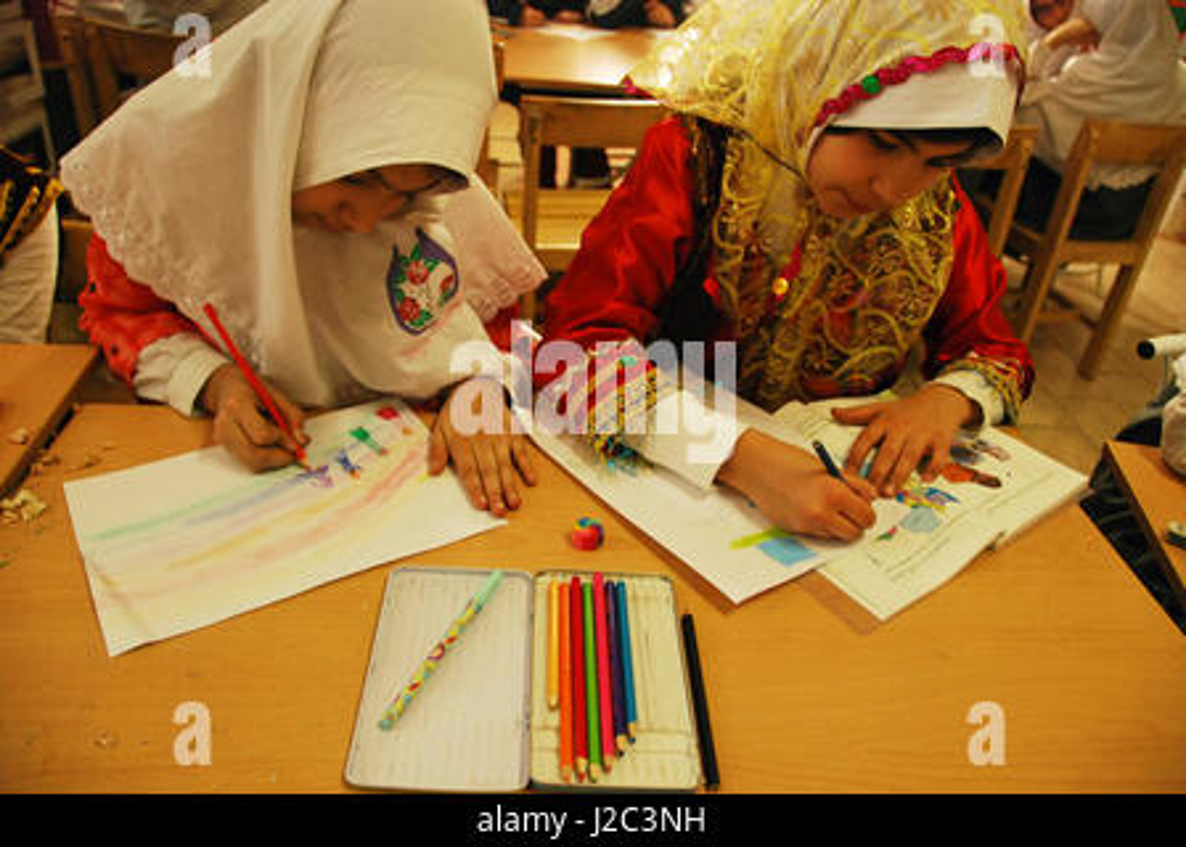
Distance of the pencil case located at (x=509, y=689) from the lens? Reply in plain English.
Approximately 58.1cm.

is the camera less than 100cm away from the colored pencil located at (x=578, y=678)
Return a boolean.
true

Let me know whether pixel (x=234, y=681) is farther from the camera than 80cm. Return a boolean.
false

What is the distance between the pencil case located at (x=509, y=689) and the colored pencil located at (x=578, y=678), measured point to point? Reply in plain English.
I get 4.2cm.

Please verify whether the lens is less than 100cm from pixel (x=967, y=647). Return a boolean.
true

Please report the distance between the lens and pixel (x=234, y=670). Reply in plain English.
It's about 57.5cm away.

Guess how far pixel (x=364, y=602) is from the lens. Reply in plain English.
Roughly 62.8cm.

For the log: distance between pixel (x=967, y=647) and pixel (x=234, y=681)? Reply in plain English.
About 45.9cm apart.

